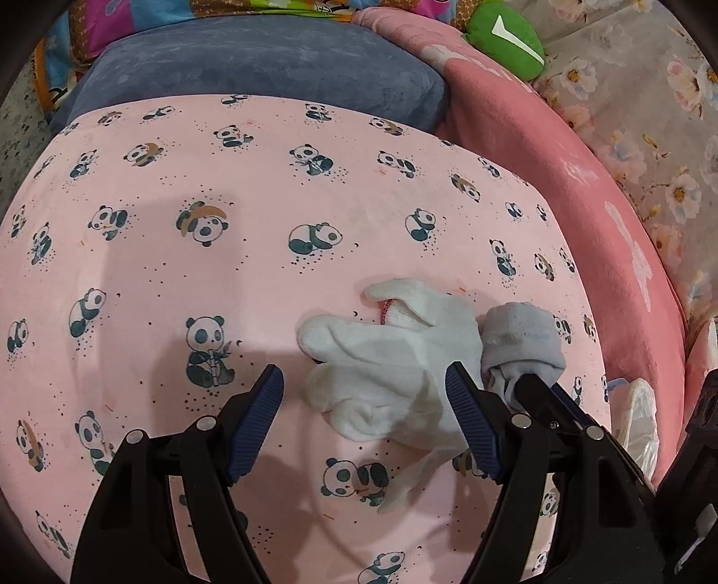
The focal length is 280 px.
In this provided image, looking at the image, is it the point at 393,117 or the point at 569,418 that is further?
the point at 393,117

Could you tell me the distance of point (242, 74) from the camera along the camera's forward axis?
24.8 cm

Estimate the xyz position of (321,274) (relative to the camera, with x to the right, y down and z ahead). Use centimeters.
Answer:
(-2.4, -1.1, 15.1)

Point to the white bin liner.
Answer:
(638,423)

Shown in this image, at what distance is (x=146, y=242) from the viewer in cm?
12.1

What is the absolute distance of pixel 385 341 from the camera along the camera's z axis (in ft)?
0.441

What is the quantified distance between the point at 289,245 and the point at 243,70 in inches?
11.94

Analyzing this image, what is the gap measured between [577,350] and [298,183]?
295 millimetres

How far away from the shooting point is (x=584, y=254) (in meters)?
0.350

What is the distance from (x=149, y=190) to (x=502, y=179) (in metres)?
0.355

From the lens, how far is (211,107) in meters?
0.180

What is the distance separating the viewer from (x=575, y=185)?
332 millimetres

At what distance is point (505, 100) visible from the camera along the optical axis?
15.08 inches

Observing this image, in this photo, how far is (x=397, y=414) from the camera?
0.122 meters

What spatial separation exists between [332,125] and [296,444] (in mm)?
242

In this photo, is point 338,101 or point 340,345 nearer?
point 340,345

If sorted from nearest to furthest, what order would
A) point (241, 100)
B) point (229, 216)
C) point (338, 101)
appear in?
point (229, 216)
point (241, 100)
point (338, 101)

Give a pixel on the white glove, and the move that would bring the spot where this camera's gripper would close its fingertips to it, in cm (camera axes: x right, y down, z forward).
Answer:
(390,359), offset (1.2, -0.4, 0.0)

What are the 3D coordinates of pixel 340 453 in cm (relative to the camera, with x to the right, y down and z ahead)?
(-1.2, 7.6, 11.7)
